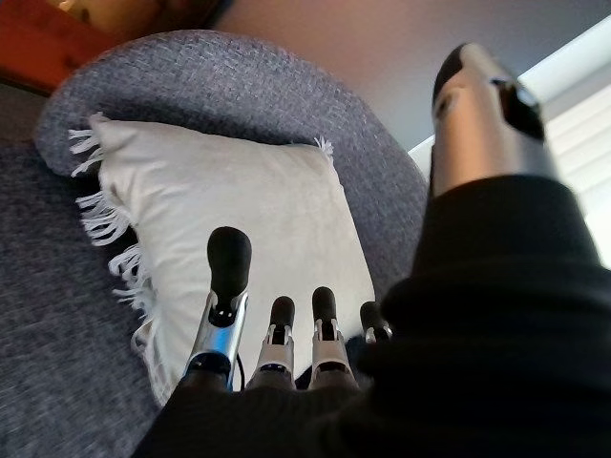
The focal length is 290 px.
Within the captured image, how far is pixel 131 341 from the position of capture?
1.167 ft

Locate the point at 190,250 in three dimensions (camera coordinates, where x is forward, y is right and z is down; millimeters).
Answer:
(316, -121, 17)

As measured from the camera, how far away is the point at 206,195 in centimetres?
33.9

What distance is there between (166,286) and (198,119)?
261 mm

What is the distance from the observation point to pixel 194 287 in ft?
1.007

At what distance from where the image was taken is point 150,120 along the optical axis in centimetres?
40.4

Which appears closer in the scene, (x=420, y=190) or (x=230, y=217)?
(x=230, y=217)

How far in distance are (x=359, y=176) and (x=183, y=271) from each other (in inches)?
17.72

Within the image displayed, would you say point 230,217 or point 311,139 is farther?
point 311,139

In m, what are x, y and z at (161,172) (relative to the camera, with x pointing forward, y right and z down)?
(0.332, -0.159, -0.071)

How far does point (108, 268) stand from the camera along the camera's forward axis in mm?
384

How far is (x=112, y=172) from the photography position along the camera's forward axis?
32.8 centimetres

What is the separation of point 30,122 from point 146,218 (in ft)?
2.687

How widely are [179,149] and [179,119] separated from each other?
102 mm

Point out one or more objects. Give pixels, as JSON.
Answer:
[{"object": "cushion", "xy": [229, 220]}]

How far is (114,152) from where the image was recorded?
0.335 metres

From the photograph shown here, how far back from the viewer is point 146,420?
1.064 ft
